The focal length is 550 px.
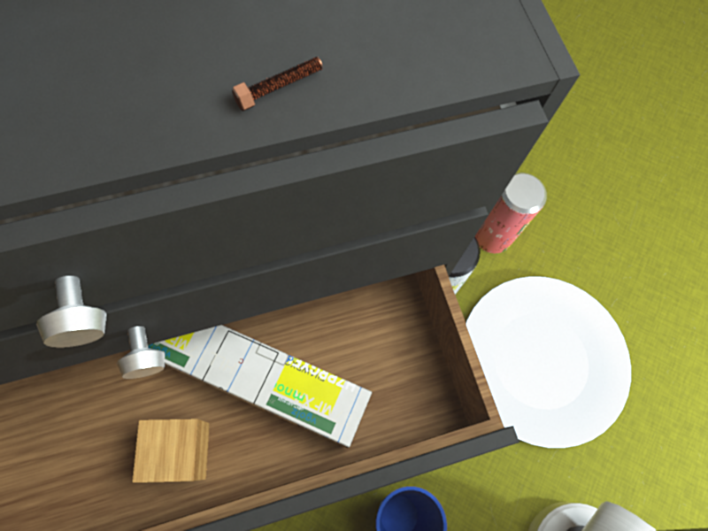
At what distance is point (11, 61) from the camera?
227 mm

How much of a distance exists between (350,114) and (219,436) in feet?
1.06

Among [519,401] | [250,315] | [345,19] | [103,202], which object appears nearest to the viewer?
[103,202]

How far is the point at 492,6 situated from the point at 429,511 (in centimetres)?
49.8

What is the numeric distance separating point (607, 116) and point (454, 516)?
616 millimetres

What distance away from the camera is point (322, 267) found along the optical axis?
0.34 metres

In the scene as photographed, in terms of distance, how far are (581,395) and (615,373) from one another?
0.163ft

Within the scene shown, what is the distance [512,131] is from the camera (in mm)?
244

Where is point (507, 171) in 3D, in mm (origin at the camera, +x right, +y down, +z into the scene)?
(79, -49, 283)

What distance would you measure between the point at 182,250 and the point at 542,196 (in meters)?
0.48

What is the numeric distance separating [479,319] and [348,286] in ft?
1.15

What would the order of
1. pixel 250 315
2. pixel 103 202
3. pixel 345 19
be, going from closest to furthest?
1. pixel 103 202
2. pixel 345 19
3. pixel 250 315

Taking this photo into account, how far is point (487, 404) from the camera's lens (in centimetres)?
40.6

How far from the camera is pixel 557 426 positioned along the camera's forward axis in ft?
2.16

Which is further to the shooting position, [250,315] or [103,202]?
[250,315]

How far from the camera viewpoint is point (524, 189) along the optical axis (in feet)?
2.06

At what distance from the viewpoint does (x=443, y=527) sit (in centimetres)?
53.2

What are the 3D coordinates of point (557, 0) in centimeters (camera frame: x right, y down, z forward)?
(33.7, -43.9, 90.7)

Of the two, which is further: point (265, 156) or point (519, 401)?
point (519, 401)

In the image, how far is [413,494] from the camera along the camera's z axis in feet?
1.90

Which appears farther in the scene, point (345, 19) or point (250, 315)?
point (250, 315)

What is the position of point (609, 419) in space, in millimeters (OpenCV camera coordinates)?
(307, 185, 658)

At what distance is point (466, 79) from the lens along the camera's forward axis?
235mm
